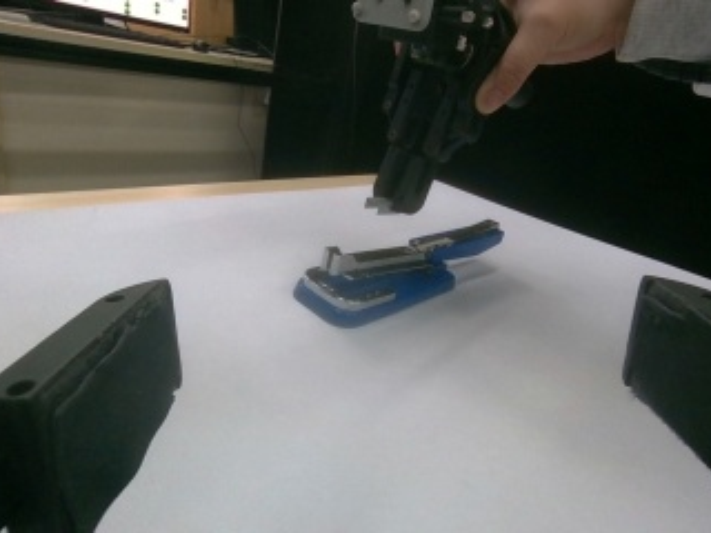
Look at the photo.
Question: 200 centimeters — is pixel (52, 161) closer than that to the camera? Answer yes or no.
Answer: Yes

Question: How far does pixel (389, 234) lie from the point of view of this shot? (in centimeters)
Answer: Close to 48.9 centimeters.

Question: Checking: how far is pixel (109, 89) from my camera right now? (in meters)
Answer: Approximately 1.488 meters.

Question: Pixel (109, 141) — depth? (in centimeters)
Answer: Around 155.0 centimeters.

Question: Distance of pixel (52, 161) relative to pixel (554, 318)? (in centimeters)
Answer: Just about 157.7 centimeters.

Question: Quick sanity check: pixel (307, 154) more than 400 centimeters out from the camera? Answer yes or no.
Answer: No

